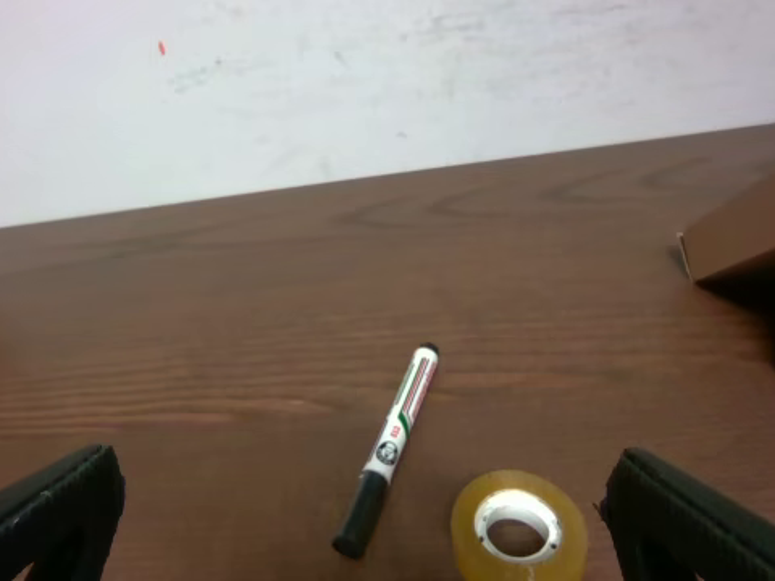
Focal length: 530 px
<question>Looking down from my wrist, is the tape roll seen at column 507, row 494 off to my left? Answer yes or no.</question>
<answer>no</answer>
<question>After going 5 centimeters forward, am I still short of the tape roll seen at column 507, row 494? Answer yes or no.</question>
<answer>yes</answer>
